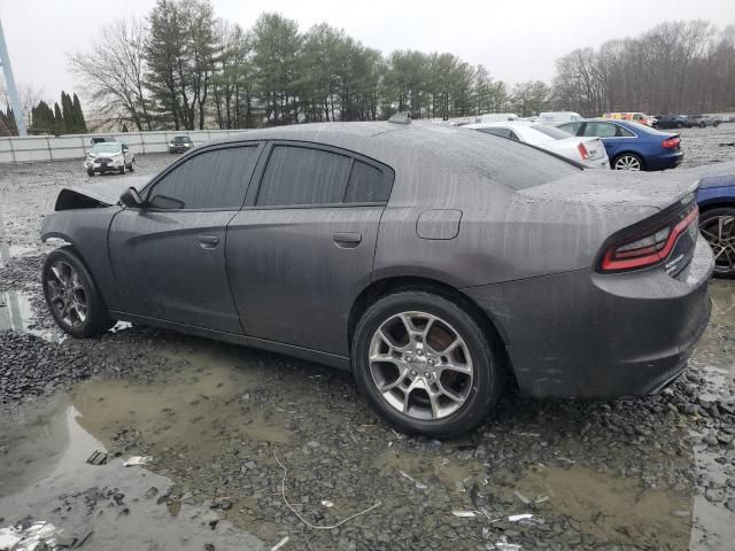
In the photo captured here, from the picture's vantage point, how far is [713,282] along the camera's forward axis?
5332mm

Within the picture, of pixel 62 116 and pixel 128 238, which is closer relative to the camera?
pixel 128 238

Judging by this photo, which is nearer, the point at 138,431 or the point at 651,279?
the point at 651,279

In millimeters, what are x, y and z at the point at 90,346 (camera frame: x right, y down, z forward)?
(-2170, 553, 4438)

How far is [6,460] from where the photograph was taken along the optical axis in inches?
117

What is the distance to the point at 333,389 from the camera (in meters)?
3.56

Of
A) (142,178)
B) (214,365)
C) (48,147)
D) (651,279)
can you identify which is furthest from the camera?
(48,147)

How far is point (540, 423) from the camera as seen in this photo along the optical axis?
304 centimetres

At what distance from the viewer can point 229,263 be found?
3.46 metres

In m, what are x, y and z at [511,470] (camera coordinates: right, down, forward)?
(0.68, 0.91, 2.66)

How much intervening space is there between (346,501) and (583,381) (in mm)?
1176

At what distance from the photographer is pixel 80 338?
4562 mm

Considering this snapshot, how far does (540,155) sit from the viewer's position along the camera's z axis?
11.9 feet

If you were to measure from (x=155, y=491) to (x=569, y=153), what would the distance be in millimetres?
9446

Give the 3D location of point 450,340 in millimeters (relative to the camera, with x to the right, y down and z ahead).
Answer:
(409, 318, 2783)

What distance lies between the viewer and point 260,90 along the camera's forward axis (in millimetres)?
56719

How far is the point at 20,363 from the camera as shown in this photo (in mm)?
4141

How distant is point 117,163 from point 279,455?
24710 millimetres

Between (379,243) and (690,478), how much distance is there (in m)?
1.76

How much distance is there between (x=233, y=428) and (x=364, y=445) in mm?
769

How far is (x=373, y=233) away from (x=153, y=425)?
1.69 meters

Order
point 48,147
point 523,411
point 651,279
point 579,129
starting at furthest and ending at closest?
point 48,147 > point 579,129 > point 523,411 > point 651,279

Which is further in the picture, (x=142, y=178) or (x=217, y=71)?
(x=217, y=71)
